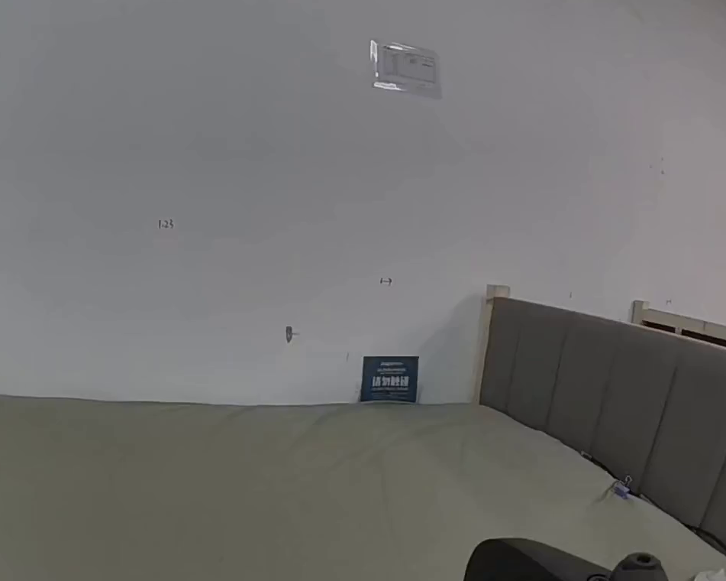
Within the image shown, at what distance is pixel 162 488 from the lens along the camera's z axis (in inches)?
23.19

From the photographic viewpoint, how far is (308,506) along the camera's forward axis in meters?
0.614

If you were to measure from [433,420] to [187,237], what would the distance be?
77.5 cm

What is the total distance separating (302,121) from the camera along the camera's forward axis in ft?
3.673

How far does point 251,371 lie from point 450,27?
1.230 metres

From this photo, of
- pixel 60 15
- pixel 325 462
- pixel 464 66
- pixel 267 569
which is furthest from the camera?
pixel 464 66

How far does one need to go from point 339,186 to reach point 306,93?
0.273 m

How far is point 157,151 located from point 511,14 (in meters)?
1.300

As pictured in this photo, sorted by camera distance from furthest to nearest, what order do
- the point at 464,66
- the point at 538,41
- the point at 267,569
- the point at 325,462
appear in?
1. the point at 538,41
2. the point at 464,66
3. the point at 325,462
4. the point at 267,569

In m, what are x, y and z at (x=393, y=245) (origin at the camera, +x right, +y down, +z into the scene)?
(0.088, -0.124, 1.232)

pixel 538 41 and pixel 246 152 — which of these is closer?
pixel 246 152

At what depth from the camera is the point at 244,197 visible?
3.544 ft

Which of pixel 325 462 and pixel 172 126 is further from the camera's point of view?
pixel 172 126

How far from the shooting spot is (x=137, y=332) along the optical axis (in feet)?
3.291

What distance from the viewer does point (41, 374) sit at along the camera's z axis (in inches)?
35.86

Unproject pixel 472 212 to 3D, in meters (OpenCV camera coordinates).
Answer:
(0.340, -0.233, 1.315)

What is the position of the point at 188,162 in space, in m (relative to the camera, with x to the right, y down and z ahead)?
(-0.428, -0.338, 1.022)

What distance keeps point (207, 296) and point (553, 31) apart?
5.172 feet

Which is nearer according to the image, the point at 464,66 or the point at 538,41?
the point at 464,66

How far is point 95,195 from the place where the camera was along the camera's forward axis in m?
0.941

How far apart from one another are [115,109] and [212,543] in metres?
1.038

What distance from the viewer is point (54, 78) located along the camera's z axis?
2.852 ft

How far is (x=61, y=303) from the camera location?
92.5 centimetres
